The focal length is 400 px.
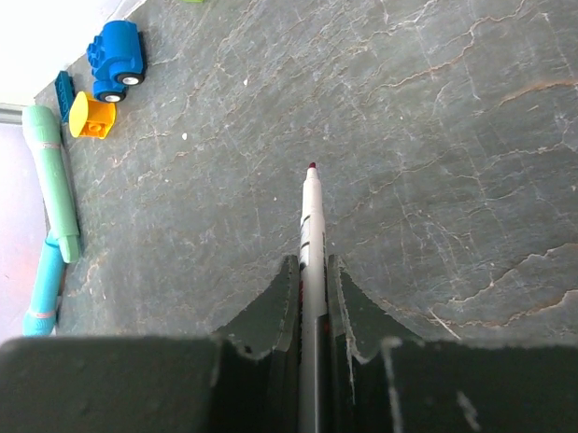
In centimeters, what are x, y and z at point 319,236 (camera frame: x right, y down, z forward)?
(1.2, 0.7, 14.8)

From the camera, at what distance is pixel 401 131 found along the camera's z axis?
0.226m

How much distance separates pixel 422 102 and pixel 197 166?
22.5cm

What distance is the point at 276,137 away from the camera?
0.986 feet

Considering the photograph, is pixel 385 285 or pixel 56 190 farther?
pixel 56 190

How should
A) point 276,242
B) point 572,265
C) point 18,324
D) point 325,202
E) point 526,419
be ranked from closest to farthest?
point 526,419, point 572,265, point 325,202, point 276,242, point 18,324

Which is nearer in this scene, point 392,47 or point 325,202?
point 392,47

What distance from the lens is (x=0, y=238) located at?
736mm

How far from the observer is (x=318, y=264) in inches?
5.08

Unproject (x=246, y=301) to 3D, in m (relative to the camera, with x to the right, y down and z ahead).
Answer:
(-0.035, 0.071, 0.339)

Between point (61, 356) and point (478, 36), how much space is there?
0.219 m

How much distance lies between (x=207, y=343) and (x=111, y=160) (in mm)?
526

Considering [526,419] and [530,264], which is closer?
[526,419]

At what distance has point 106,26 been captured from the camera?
418mm

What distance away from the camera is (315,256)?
13.5cm

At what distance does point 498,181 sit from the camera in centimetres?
19.1

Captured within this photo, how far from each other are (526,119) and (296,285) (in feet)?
0.474

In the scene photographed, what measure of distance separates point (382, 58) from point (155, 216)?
30.0 centimetres

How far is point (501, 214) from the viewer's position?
19.0 centimetres

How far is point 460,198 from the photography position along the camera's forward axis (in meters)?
0.205

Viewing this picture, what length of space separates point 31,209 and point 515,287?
82.0 centimetres

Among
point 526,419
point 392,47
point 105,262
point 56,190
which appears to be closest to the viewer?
point 526,419

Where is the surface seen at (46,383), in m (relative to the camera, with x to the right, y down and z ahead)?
(-0.019, 0.013, 0.033)
